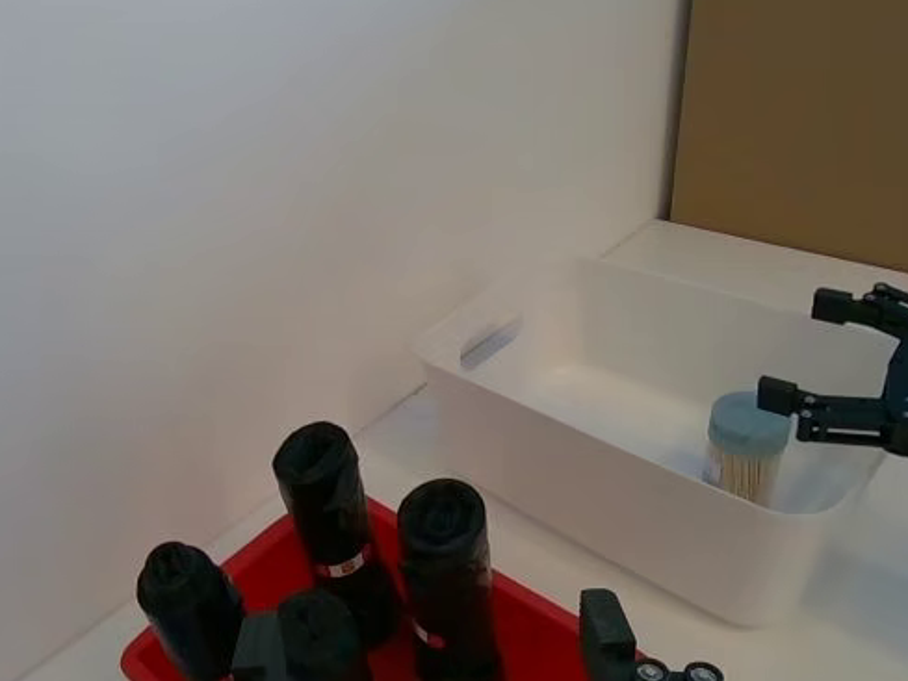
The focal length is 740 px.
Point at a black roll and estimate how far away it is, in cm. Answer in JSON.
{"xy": [441, 514], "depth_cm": 33.7}
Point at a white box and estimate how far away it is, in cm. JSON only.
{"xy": [576, 377], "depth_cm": 65.7}
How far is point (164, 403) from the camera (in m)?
0.483
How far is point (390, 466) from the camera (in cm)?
59.9
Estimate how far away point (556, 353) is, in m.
0.658
